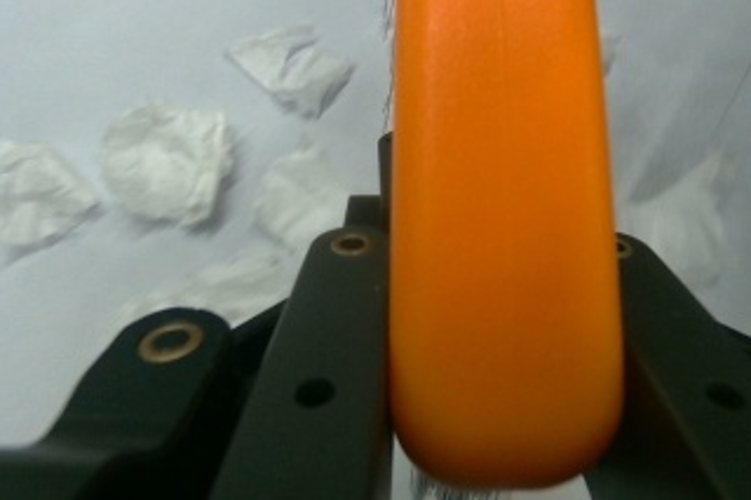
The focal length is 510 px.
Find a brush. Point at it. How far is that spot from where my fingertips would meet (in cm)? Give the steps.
Where the fingertips would meet: pixel (440, 196), depth ≈ 10.8 cm
Brush: pixel (505, 228), depth ≈ 6.3 cm
Ahead = object depth - fingertip depth = 6.3 - 10.8 = -4.5 cm
Right of the fingertips ≈ 0.6 cm
Down from the fingertips ≈ 0.6 cm
Straight-line distance = √(ahead² + right² + down²) = √((-4.5)² + 0.6² + 0.6²) = 4.6 cm
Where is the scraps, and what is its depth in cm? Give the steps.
Location: (165, 160)
Edges: (98, 159), (229, 171)
Size in the image = √((229 - 98)² + (171 - 159)²) = 132 px
True size ≈ 4.8 cm
Depth = focal length · true size / size in the image = 510 · 4.8 / 132 = 18.5 cm
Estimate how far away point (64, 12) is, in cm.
26.0
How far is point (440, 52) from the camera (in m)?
0.067
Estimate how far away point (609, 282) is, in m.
0.064
